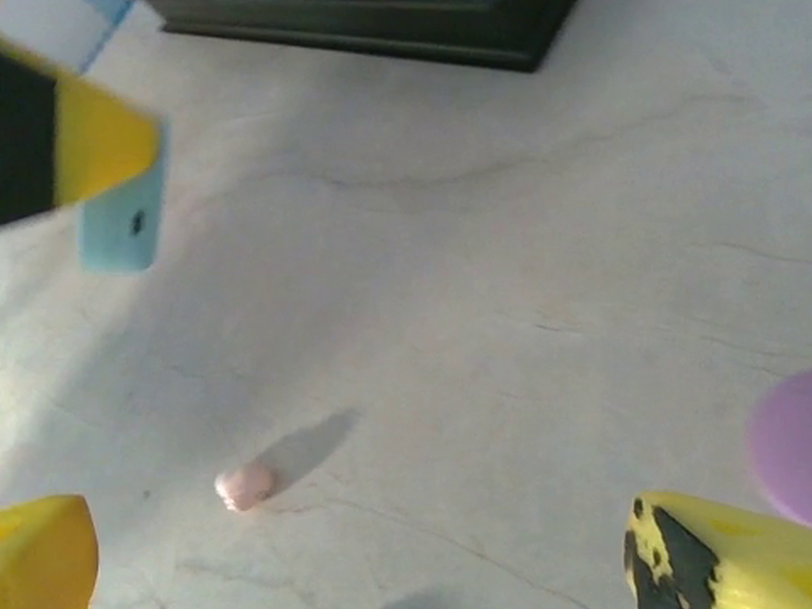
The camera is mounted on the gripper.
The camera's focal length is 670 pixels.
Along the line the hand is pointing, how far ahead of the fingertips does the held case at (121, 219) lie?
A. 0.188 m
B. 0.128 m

B. 0.128 m

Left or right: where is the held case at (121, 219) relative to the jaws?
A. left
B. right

A. left

